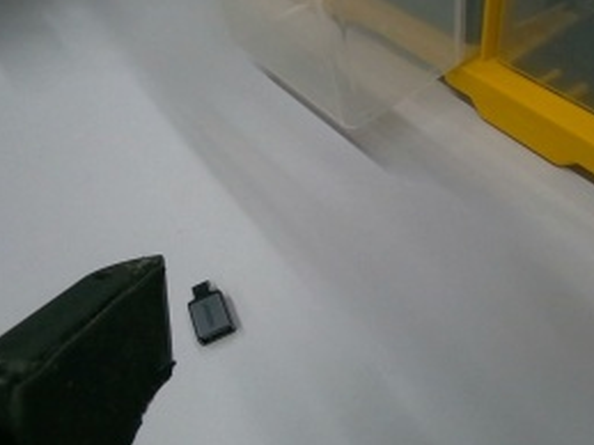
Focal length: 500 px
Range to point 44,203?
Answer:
Estimated at 27.3 centimetres.
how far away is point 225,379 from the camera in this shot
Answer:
It's 18.8 centimetres away.
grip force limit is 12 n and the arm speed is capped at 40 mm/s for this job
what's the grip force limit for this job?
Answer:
12 n
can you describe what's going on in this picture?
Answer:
a small dark adapter-like piece is lying on a pale surface, close to a dark gripper finger at the lower left. at the top there's a clear plastic bin, and part of a yellow frame shows in the upper right corner.
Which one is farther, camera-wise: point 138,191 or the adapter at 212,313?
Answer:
That's point 138,191.
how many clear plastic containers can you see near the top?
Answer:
one
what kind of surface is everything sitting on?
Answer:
a plain white or light grey surface
